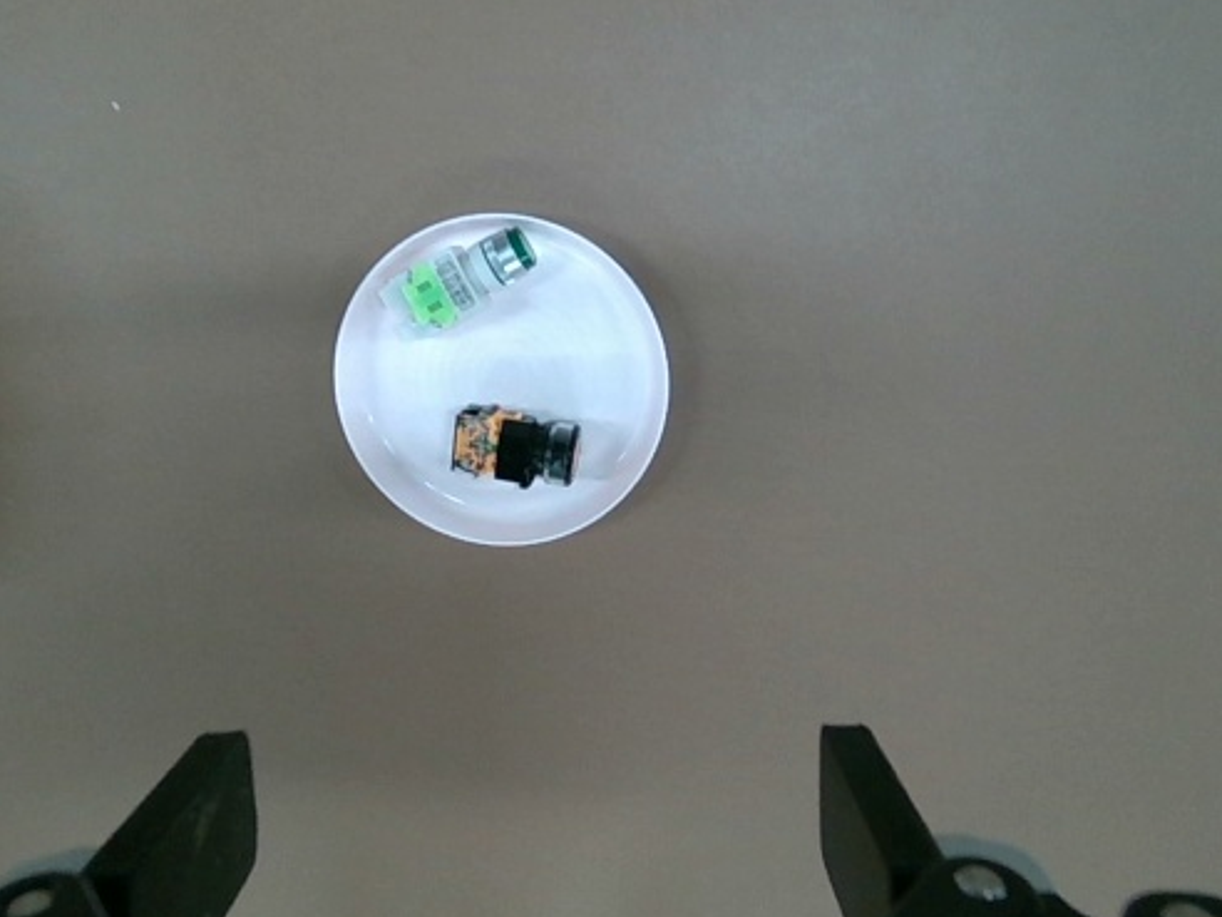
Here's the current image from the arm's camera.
### Does the plate at pixel (562, 344) stretch wider than 34 centimetres?
no

